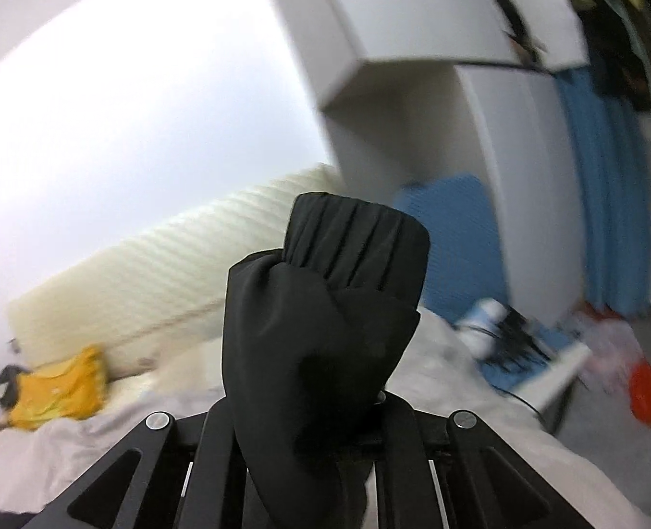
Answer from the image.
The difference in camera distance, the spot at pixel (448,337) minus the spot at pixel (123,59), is -12.1 centimetres.
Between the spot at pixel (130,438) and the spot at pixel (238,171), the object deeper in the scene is the spot at pixel (238,171).
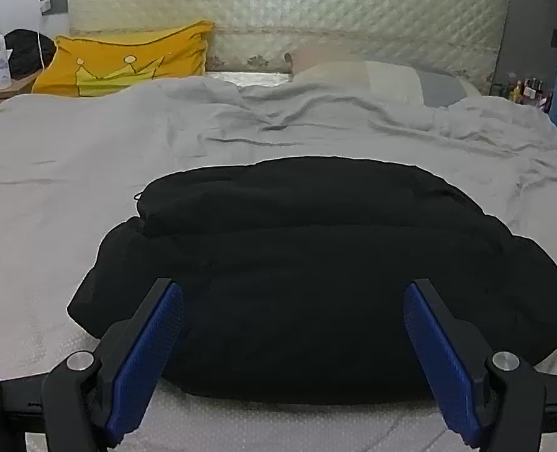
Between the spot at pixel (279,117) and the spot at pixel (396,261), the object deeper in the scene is the spot at pixel (279,117).
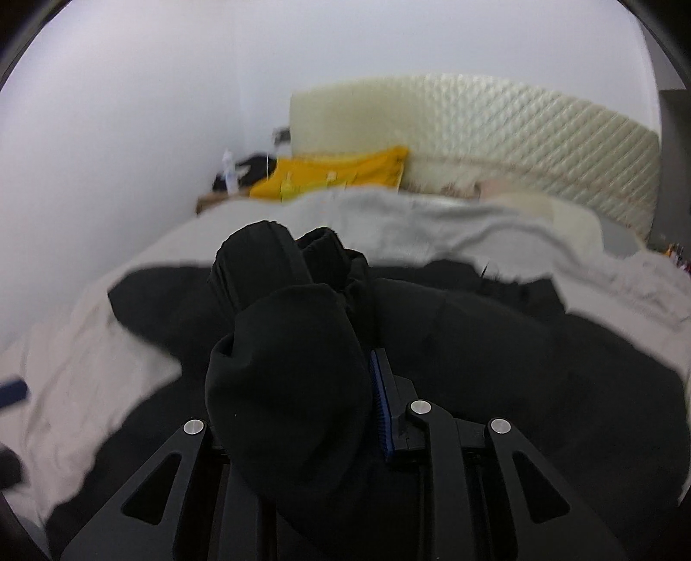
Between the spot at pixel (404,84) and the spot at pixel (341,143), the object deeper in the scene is the spot at pixel (341,143).
